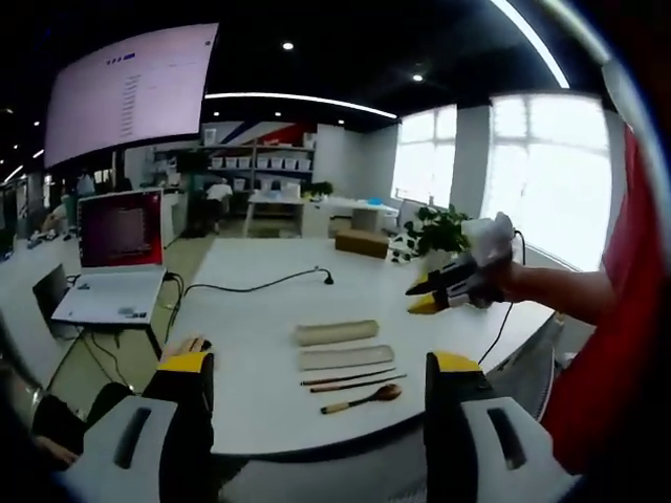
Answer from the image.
What's the straight distance from the cutlery case @ column 336, row 332 over to the chopsticks @ column 348, row 378?
15 centimetres
How far from the camera would you say the chopsticks @ column 348, row 378 is?
44 centimetres
Give the depth of the surface at column 460, row 97 relative to the camera.
229 centimetres
What's the range from the camera to the white table @ column 252, row 304?
67 centimetres
Estimate the distance between the camera and the wooden spoon @ column 362, row 398.
38 centimetres
Estimate how far from the lens the cutlery case @ column 336, row 332 is.
57 centimetres
Distance of the surface at column 479, row 183 from the lens?
230 centimetres
Is the surface at column 473, row 177 further away from the camera than the surface at column 212, row 210?
no
